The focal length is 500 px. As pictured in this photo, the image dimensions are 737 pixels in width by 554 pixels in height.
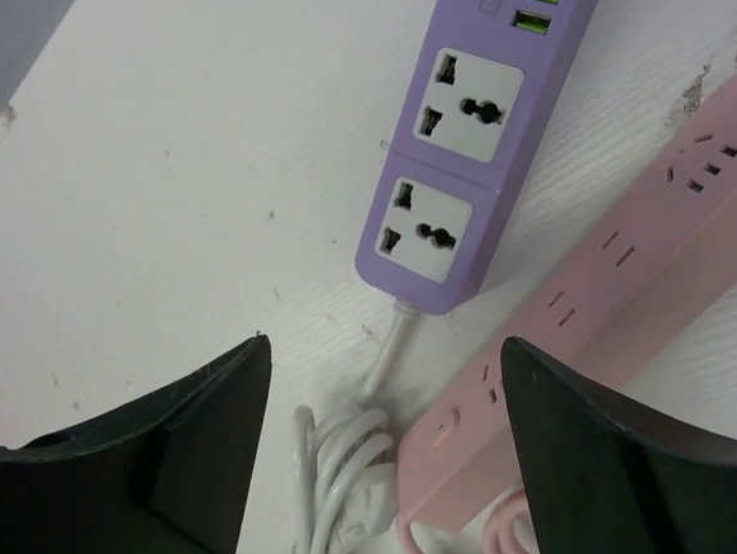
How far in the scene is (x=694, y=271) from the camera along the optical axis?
0.142m

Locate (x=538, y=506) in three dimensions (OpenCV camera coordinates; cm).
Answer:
(3.9, 5.2, 11.0)

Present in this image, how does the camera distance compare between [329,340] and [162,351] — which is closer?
[329,340]

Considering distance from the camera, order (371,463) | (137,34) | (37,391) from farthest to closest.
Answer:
(37,391) → (137,34) → (371,463)

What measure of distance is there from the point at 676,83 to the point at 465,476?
0.166m

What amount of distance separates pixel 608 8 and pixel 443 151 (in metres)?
0.081

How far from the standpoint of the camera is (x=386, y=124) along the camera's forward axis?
232mm

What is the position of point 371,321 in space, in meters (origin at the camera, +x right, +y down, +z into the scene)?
(0.002, 0.022, 0.252)

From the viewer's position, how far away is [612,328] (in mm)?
151

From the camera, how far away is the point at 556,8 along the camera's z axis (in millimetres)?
163

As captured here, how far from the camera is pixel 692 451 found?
0.204 ft

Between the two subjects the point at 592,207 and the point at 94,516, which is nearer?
the point at 94,516

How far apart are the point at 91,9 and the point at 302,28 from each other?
0.157m

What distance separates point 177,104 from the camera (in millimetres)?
290

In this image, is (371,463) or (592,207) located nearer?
(592,207)

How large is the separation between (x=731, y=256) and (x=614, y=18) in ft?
0.332

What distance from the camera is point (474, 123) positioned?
180mm

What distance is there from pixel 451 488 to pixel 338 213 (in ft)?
0.451

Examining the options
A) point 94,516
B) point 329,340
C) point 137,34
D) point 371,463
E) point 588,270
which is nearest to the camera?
point 94,516

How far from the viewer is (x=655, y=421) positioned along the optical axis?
0.266 ft

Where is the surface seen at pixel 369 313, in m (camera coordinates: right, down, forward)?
(0.000, 0.019, 0.251)

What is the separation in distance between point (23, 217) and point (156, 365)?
161mm

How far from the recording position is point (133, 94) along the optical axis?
1.001ft
